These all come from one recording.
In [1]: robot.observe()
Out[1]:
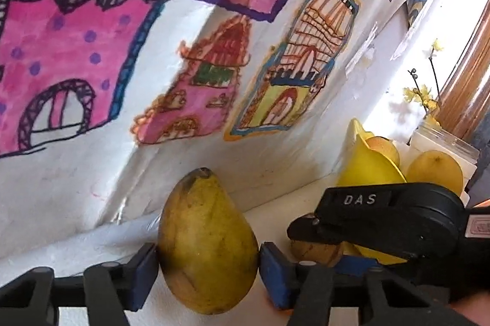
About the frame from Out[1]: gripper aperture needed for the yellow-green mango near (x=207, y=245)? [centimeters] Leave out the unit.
4.4
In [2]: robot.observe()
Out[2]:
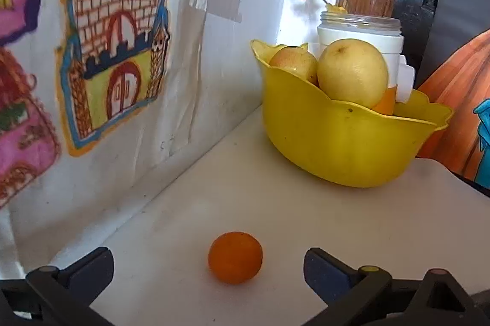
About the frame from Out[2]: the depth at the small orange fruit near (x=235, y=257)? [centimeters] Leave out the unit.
18.1
